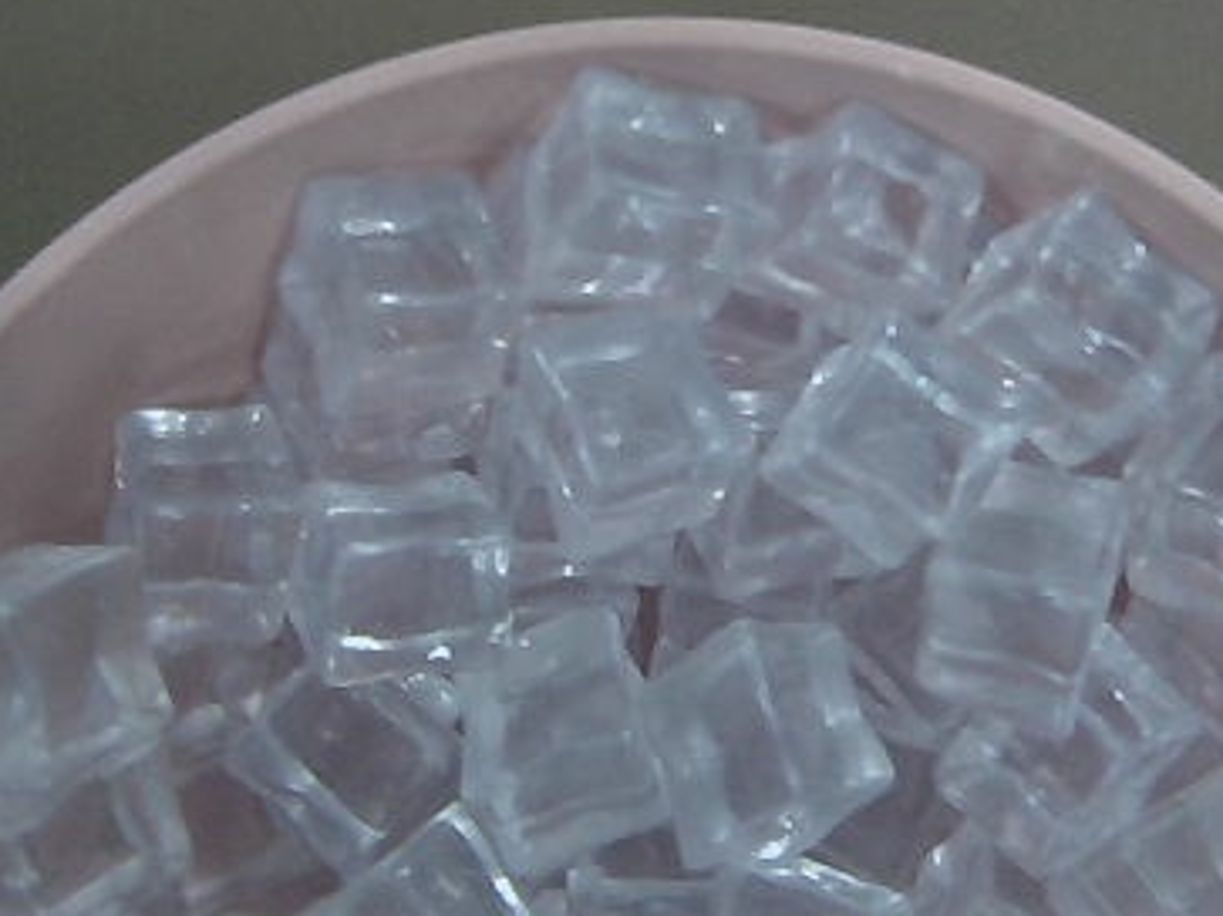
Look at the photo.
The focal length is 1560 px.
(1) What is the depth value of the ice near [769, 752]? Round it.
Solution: Somewhere near 0.20 m.
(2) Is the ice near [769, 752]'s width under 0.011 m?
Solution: no
